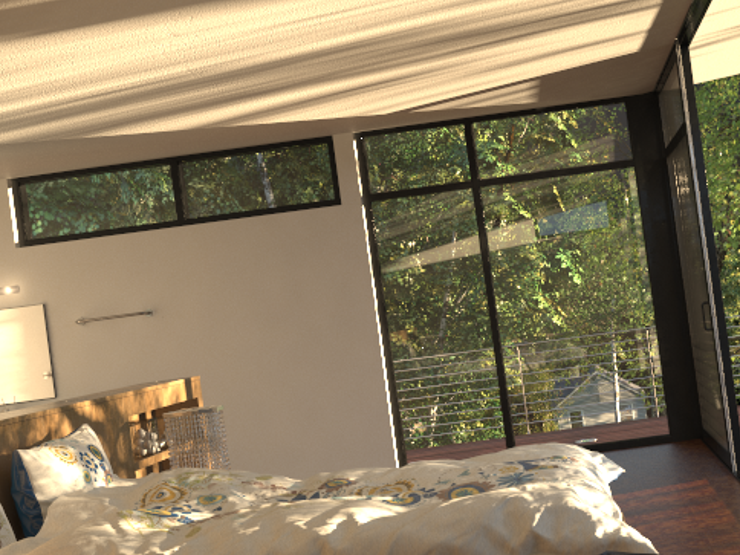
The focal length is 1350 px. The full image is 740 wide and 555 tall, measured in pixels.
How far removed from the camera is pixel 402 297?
970 cm

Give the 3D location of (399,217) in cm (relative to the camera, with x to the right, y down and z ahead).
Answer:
(22, -42, 971)

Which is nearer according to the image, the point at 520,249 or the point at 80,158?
the point at 80,158

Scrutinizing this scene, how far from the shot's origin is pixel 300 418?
31.8 feet

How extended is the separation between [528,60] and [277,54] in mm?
1987

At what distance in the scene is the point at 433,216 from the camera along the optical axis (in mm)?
9674

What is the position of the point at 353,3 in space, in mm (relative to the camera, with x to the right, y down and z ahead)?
(-51, -965, 4826)

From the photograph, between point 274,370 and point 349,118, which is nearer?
point 349,118

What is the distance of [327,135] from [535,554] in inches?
248

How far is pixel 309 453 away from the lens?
967 cm

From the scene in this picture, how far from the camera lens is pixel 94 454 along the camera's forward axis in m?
5.08

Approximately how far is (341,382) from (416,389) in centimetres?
53

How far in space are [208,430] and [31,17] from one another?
2.56 metres

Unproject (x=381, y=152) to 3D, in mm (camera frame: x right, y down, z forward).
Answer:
(90, -894, 9732)

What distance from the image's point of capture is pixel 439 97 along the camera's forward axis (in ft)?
23.8

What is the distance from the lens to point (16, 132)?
5431 millimetres

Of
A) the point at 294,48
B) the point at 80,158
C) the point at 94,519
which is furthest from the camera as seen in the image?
the point at 80,158

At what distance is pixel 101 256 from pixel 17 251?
0.60 metres

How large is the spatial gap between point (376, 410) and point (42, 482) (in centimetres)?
497

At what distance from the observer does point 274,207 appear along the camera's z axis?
9.81 metres

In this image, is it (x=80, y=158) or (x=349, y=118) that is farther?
(x=80, y=158)

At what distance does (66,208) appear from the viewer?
1003 cm

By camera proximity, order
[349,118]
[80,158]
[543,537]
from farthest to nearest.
[80,158]
[349,118]
[543,537]
